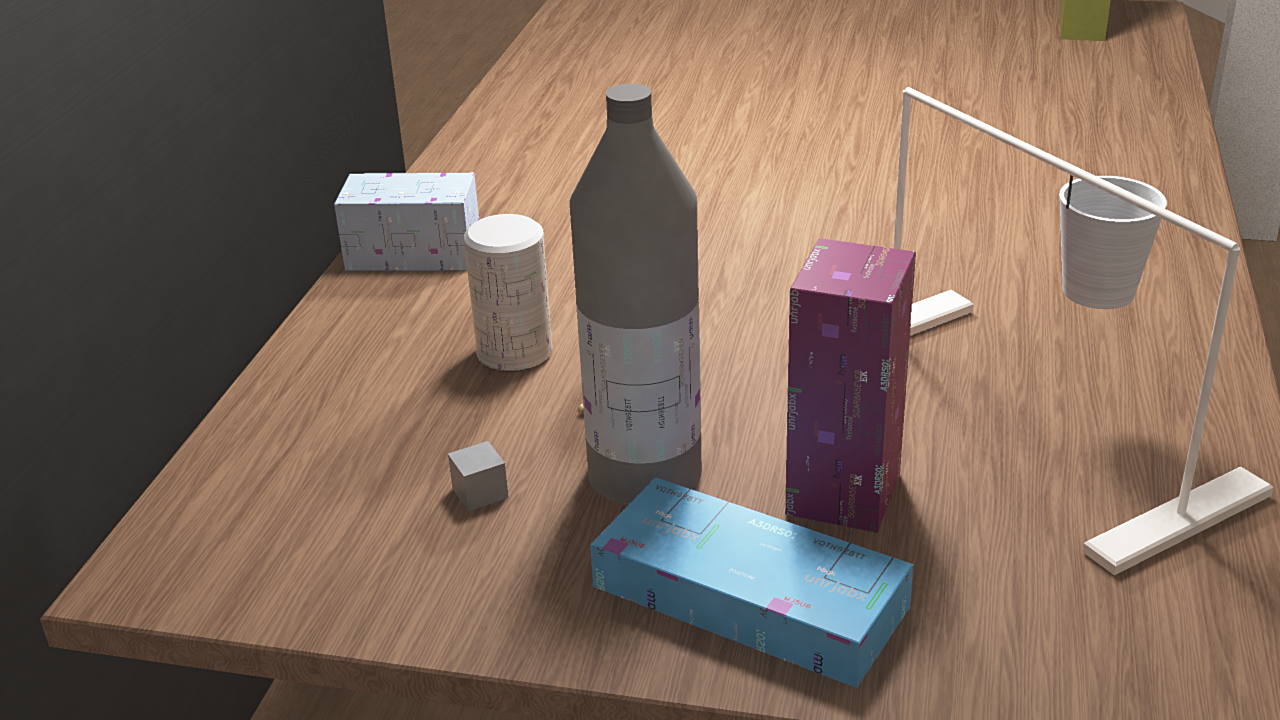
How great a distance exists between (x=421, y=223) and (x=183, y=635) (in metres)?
0.515

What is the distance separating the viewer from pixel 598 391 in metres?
1.063

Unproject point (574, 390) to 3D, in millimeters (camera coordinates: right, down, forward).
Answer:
(-55, 26, 1240)

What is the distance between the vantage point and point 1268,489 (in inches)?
42.44

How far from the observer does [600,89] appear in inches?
70.72

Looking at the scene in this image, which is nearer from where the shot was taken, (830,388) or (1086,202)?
(830,388)

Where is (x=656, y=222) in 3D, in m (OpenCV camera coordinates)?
(0.011, -0.091, 0.981)

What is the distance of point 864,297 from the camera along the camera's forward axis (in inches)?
38.26

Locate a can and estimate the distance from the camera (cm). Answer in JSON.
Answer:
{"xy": [508, 292], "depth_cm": 122.0}

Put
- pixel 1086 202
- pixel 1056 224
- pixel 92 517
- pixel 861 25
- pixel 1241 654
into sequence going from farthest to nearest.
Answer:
pixel 861 25, pixel 92 517, pixel 1056 224, pixel 1086 202, pixel 1241 654

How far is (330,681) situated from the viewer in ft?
3.259

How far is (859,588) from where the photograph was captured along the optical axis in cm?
96.0

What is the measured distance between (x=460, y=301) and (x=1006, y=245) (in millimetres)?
526

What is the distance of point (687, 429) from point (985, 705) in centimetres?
29.3

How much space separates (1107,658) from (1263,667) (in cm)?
9.6

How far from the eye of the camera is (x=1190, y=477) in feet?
3.398

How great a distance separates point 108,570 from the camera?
1064 millimetres

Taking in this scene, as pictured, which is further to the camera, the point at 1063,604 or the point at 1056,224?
the point at 1056,224
